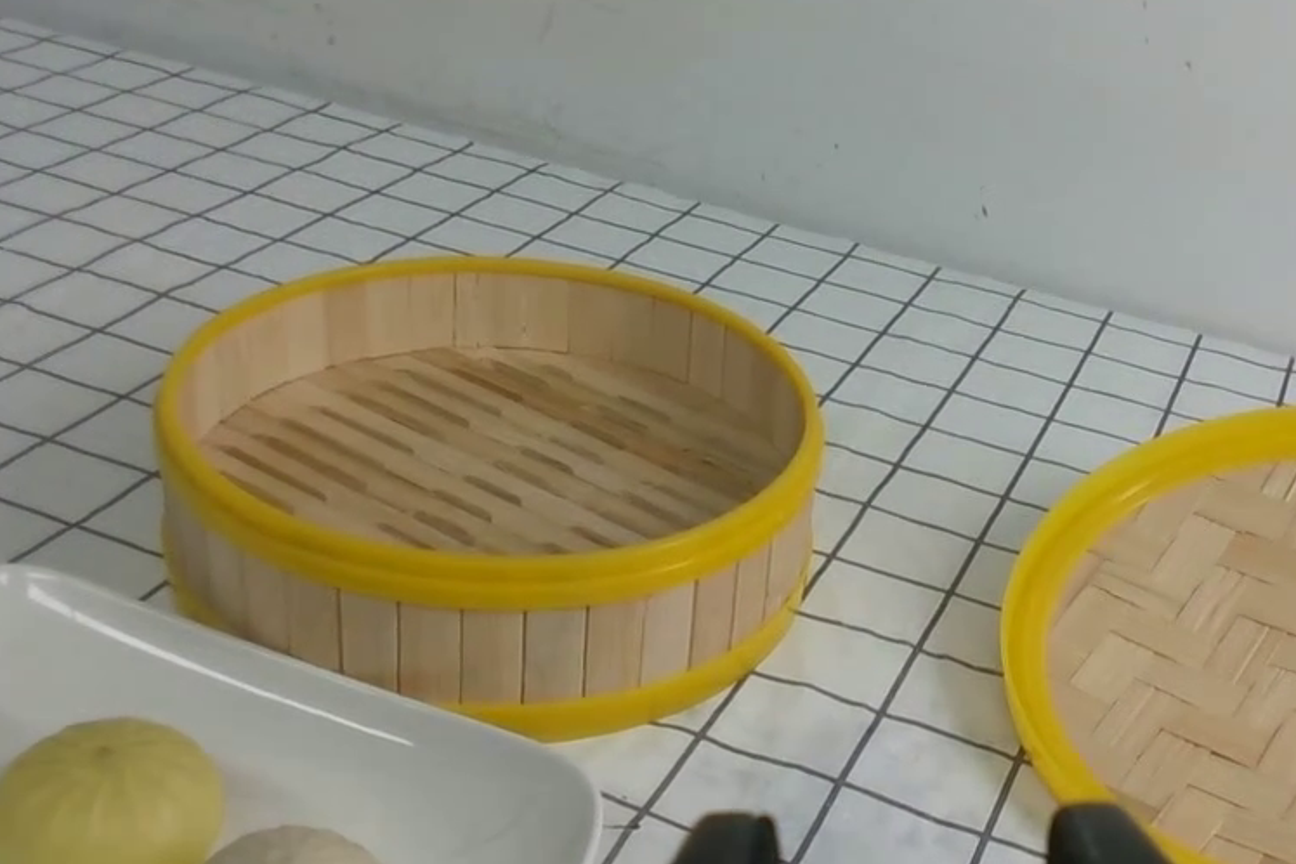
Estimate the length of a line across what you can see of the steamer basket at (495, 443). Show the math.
Real size ≈ 21.6 cm
Edge pixels: (156, 411), (808, 556)
Size in the image = √((808 − 156)² + (556 − 411)²) = 668 px
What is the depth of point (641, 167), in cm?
91.7
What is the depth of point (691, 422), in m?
0.621
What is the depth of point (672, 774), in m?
0.487
